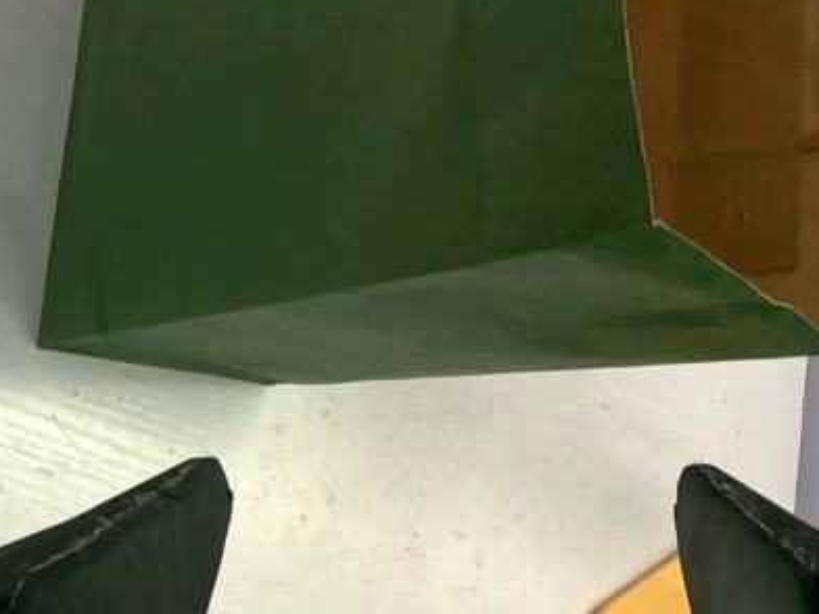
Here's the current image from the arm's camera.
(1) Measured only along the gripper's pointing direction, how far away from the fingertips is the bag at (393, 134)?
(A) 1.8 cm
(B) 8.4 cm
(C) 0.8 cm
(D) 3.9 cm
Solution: (B)
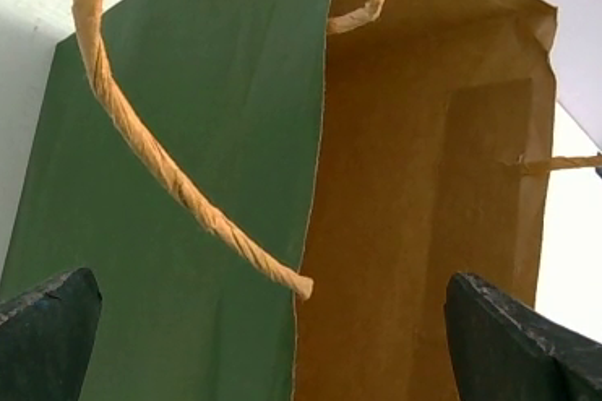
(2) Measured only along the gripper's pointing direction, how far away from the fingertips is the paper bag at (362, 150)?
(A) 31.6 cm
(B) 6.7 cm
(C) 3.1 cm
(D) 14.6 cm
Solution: (D)
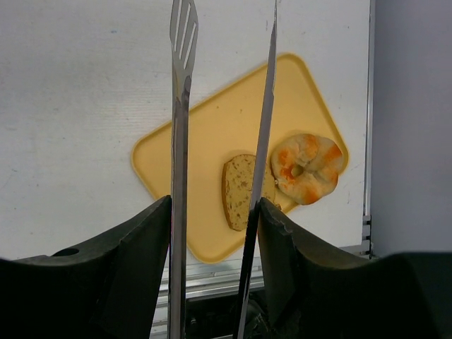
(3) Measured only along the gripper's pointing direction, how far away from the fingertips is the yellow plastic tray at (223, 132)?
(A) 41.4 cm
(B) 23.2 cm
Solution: (B)
